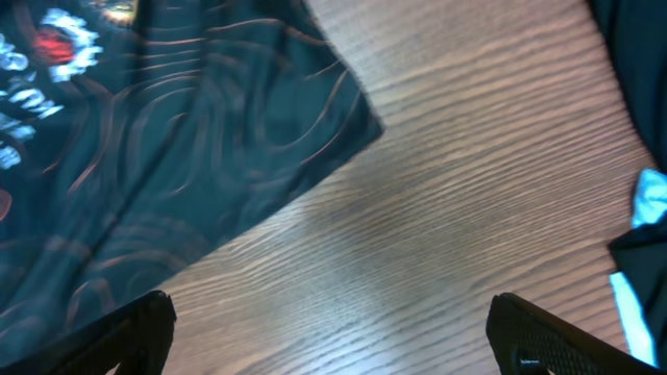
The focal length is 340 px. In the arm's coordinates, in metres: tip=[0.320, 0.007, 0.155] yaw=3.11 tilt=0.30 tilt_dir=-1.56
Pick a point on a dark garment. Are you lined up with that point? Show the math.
Dark garment: pixel (168, 140)
Going straight down, the gripper lands at: (334, 204)
Error right in the image ≈ -0.128 m
Error up in the image ≈ 0.048 m
Image right, in the arm's axes = (cos(yaw), sin(yaw)) = (cos(3.11), sin(3.11)) = (-1.000, 0.032)
Image up, in the arm's axes = (-sin(yaw), cos(yaw)) = (-0.032, -1.000)
Move = error right · image right + error up · image up = -0.128 · (-1.000, 0.032) + 0.048 · (-0.032, -1.000) = (0.126, -0.052) m
New position = tip + move = (0.320, 0.007) + (0.126, -0.052) = (0.446, -0.045) m
Length of the move = √(0.126² + (-0.052)²) = 0.136 m
Lined up (within 0.02 m)? 0.136 ≥ 0.02, so no
